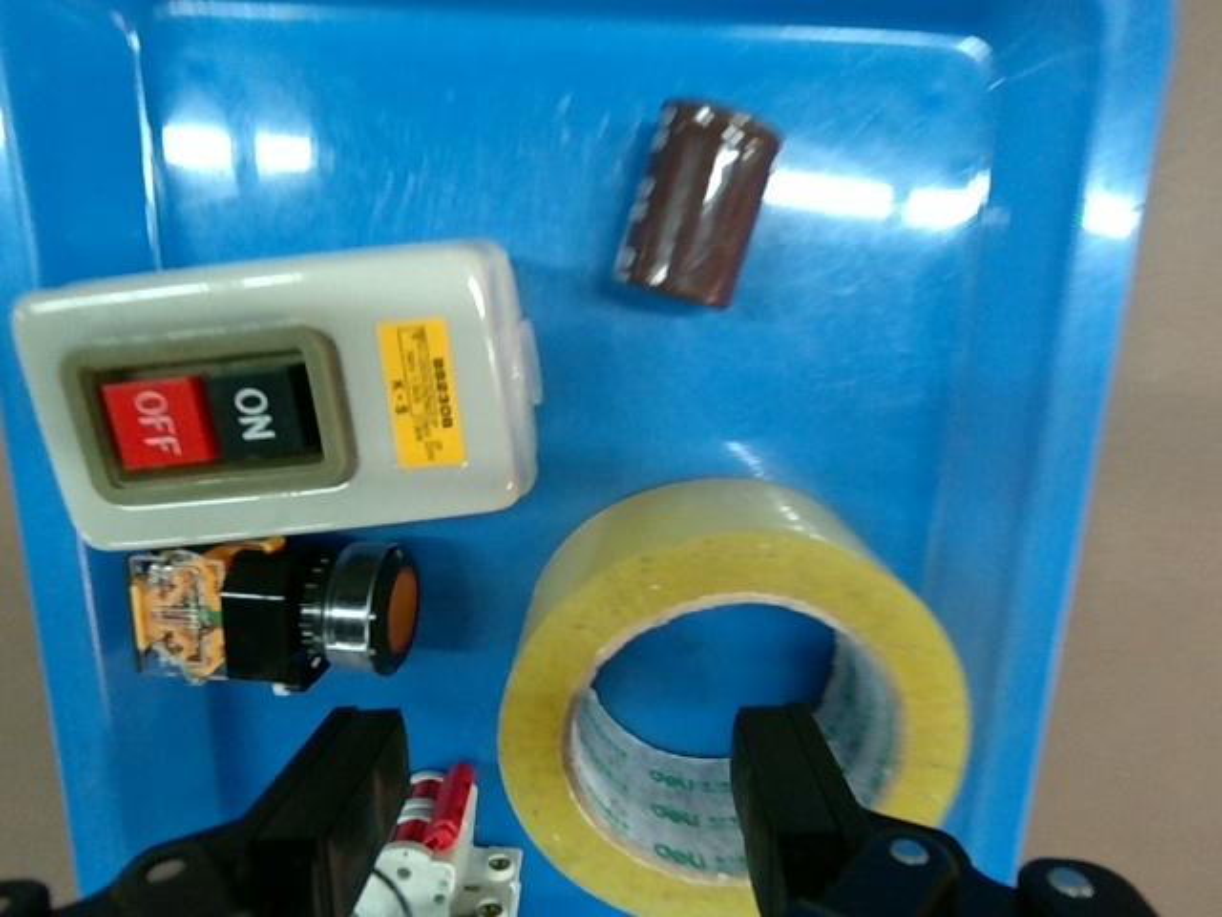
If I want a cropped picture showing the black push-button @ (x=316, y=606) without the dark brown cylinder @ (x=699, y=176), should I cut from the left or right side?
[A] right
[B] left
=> A
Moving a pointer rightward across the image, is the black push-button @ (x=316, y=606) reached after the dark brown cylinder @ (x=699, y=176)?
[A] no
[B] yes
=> A
